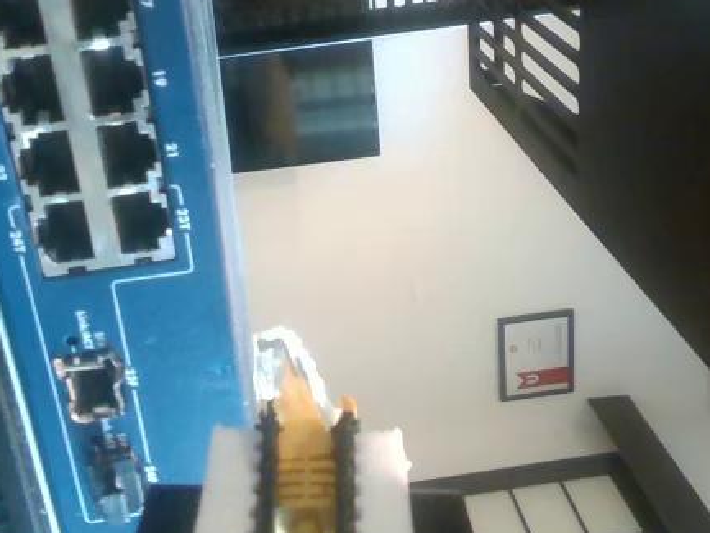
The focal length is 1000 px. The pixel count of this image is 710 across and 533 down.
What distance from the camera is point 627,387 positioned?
4.165m

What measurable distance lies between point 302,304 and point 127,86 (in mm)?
3362

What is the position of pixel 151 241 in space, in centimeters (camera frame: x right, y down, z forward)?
(-3.9, -0.5, 19.2)

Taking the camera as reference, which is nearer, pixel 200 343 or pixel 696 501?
pixel 200 343

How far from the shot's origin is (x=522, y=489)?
417.8 cm

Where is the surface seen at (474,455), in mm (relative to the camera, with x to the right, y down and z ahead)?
(491, 775, 4174)

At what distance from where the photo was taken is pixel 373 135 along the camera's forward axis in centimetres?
333.1

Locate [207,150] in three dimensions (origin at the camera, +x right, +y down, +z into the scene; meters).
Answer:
(-0.028, -0.022, 0.187)

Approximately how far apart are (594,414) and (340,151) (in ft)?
5.443

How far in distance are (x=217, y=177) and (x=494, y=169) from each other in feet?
10.842

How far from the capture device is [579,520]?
394.3 cm

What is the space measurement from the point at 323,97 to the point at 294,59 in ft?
0.518

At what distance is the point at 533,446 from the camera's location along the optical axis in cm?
421.7

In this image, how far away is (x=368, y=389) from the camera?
3.808 meters

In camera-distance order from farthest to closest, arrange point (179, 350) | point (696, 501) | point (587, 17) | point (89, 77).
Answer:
1. point (696, 501)
2. point (587, 17)
3. point (179, 350)
4. point (89, 77)

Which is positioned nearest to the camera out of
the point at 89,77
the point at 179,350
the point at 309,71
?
the point at 89,77

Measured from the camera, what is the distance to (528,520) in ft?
13.049

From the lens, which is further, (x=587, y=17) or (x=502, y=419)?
(x=502, y=419)

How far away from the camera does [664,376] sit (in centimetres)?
417.2

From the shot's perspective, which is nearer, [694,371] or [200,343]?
[200,343]

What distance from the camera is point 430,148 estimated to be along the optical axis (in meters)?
3.371

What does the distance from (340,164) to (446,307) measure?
0.706 meters

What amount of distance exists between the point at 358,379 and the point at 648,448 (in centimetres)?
120.8
